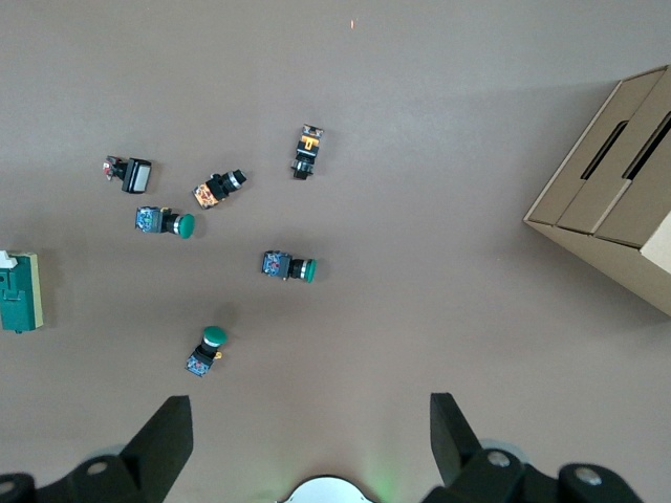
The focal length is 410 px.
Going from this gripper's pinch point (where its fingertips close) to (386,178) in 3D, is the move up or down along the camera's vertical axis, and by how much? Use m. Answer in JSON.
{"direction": "up", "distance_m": 0.173}

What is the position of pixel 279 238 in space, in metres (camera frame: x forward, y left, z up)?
(0.633, 0.091, 0.023)

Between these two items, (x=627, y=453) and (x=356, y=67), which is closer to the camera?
(x=356, y=67)

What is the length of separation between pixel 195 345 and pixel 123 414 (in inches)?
7.36

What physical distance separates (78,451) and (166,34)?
0.709m

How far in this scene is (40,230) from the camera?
0.631 metres

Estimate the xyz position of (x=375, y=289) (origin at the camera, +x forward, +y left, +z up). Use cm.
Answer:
(64.9, -6.0, -5.8)

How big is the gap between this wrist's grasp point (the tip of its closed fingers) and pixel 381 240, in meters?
0.482

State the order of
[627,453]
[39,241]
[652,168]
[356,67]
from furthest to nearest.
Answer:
1. [627,453]
2. [39,241]
3. [356,67]
4. [652,168]

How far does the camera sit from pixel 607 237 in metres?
0.432

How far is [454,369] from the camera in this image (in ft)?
2.214

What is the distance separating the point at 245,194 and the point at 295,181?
78 mm

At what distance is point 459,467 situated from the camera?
11.4cm

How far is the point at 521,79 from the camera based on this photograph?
586 mm

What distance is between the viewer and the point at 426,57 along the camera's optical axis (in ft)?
1.904

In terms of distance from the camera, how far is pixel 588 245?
50.1cm

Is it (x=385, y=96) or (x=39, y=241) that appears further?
(x=39, y=241)

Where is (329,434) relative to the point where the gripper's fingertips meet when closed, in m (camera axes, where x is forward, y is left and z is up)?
(0.536, 0.004, -0.254)

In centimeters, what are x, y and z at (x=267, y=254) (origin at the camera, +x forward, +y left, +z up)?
(61.6, 10.6, -0.1)

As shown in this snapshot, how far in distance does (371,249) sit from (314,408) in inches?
11.42

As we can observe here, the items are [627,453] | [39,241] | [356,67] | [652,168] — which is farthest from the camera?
[627,453]

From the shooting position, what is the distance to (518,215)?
0.624 m

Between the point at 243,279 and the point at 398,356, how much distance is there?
11.16 inches

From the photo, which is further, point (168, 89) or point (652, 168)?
point (168, 89)

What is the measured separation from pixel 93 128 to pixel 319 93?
341 millimetres

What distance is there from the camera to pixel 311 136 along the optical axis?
1.872 ft

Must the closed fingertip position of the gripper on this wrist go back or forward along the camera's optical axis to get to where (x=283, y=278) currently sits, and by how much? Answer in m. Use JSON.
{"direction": "forward", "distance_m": 0.455}
